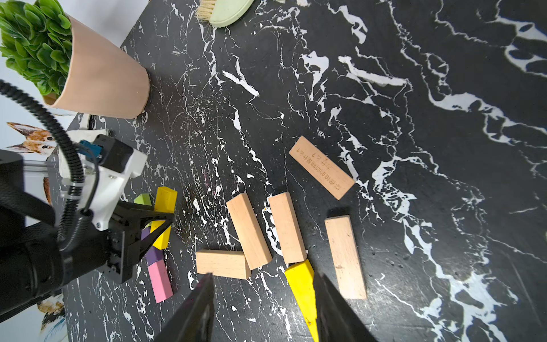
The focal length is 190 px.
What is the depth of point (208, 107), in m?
0.31
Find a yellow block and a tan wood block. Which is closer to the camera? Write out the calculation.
Yellow block: at (299, 273), depth ≈ 21.6 cm
Tan wood block: at (346, 261), depth ≈ 19.5 cm
Depths: 19.5 < 21.6
Closer: tan wood block
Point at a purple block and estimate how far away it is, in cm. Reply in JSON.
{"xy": [154, 254], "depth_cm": 33.8}
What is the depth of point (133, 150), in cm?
21.5
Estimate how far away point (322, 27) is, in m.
0.23
